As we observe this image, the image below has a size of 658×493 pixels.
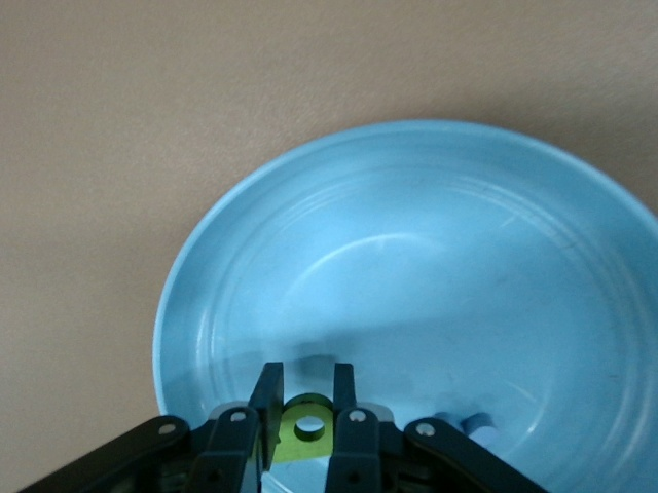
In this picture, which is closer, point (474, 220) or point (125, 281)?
point (474, 220)

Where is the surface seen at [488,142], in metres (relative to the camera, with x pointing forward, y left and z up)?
(0.122, -0.048, 0.033)

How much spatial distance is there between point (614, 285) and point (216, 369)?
0.16m

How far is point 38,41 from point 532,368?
0.24 m

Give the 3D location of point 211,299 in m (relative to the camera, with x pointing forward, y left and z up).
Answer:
(0.163, 0.050, -0.020)

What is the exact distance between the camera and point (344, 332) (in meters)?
0.17

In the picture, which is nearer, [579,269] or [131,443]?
[131,443]

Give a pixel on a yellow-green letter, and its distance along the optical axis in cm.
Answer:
[307,430], 15.7 cm

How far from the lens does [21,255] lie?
0.19 meters

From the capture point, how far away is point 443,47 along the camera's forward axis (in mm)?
140

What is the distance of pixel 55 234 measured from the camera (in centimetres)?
18.1

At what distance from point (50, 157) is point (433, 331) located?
0.18 metres

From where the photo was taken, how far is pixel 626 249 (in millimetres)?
129

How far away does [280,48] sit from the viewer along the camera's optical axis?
0.484 ft

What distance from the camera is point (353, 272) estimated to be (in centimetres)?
15.9

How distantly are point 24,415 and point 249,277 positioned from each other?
0.518 feet

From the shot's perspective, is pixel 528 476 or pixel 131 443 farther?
pixel 528 476

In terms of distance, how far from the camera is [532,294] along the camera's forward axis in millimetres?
151
